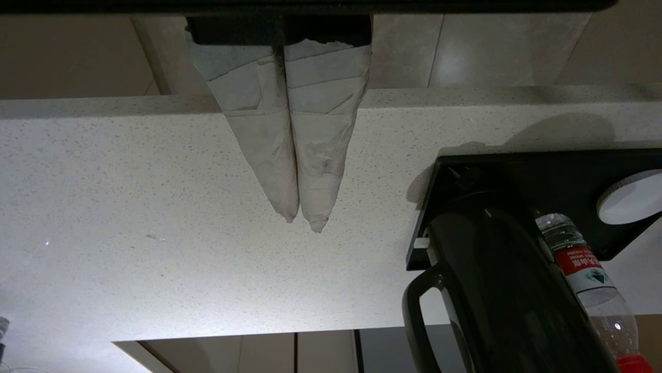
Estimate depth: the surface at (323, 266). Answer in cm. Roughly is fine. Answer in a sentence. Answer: I'd say 53 cm.
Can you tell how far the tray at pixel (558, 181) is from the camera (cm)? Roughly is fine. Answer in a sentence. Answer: I'd estimate 42 cm.
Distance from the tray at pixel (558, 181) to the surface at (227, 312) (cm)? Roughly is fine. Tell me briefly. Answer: Around 58 cm, point to point.
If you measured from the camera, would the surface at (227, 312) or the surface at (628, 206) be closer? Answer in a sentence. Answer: That's the surface at (628, 206).
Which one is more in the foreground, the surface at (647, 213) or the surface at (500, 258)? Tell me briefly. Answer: Should be the surface at (500, 258).
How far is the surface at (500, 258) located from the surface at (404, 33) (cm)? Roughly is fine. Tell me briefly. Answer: Somewhere around 95 cm.
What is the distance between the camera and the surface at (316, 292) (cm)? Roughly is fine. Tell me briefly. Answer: Maybe 59 cm.
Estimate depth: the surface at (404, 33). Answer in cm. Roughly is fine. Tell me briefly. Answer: 110 cm or so.
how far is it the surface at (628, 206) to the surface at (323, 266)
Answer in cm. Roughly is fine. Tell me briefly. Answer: Roughly 45 cm.
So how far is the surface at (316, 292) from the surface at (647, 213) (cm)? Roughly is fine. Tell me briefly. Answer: approx 51 cm
